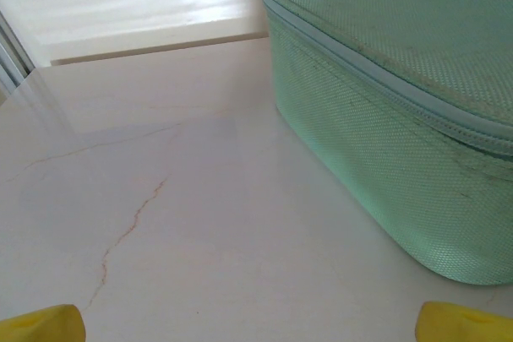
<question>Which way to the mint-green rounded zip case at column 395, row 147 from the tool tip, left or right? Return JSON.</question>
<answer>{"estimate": "right"}</answer>
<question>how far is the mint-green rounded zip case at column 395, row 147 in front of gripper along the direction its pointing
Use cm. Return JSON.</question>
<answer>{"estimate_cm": 7.2}</answer>
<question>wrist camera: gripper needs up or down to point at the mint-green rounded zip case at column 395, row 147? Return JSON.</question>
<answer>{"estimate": "up"}</answer>
